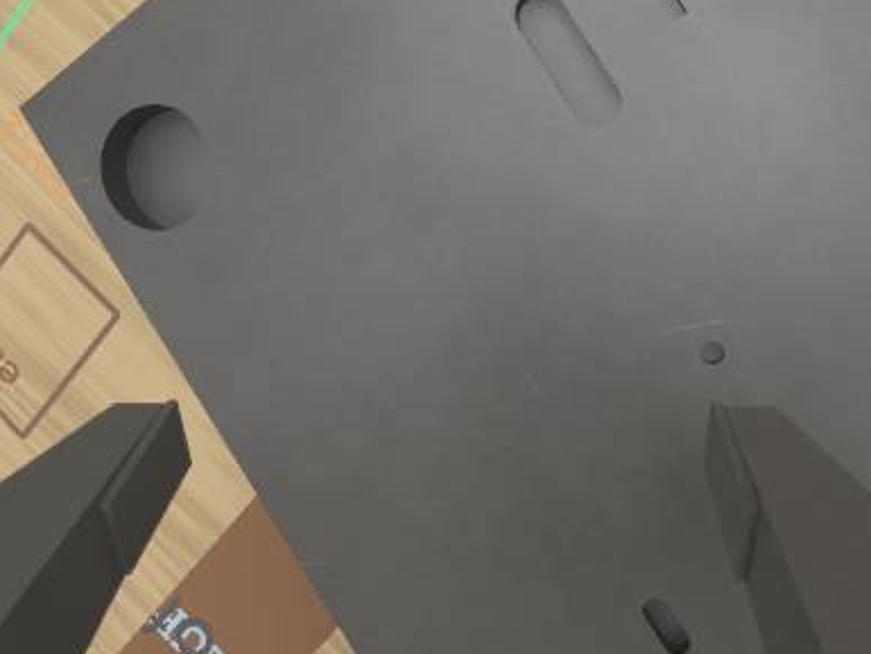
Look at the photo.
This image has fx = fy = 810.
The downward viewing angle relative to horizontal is 72 degrees.
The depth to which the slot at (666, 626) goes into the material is 0.4 centimeters.
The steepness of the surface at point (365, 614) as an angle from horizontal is 0 degrees.
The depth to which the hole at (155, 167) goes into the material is 0.8 centimeters.
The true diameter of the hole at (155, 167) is 2.5 centimeters.
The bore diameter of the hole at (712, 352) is 0.4 centimeters.
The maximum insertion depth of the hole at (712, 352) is 0.3 centimeters.
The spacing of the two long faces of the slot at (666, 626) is 0.5 centimeters.
